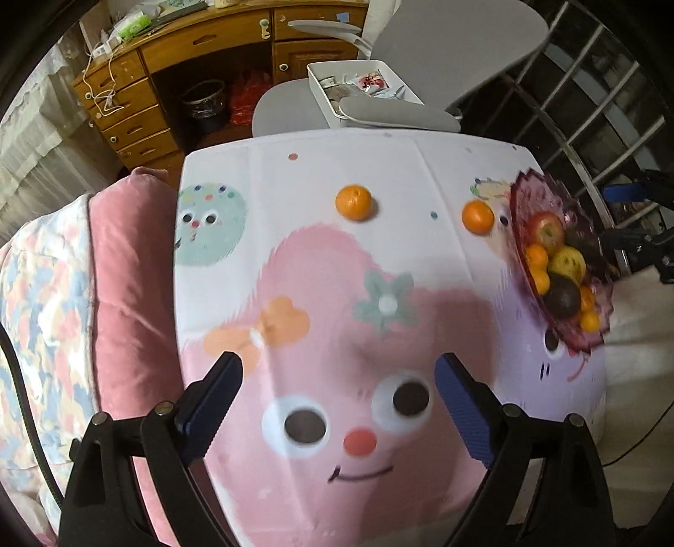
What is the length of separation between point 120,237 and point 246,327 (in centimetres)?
38.5

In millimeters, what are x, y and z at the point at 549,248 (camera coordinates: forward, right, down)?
(268, 299, -52)

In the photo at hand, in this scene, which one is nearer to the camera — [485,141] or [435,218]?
[435,218]

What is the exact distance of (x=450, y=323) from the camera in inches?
10.70

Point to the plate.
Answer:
(520, 231)

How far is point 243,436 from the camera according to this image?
0.22 metres

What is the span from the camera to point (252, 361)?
0.795 feet

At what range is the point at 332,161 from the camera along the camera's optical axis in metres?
0.32

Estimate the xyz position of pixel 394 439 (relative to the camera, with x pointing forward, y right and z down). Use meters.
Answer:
(0.232, 0.062, 0.162)

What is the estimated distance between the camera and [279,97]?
24.33 inches

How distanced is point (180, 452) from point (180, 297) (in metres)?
0.24

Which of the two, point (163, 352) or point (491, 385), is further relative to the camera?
point (163, 352)

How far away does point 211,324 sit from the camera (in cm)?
24.8

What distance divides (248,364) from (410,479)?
220mm

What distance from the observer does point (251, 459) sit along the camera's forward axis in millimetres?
214

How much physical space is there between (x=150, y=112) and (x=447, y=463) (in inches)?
54.97

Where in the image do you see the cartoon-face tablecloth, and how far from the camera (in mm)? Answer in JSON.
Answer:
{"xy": [320, 261], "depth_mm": 277}

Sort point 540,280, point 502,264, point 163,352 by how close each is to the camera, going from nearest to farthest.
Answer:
point 540,280 → point 502,264 → point 163,352

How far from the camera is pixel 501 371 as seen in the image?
0.26 m
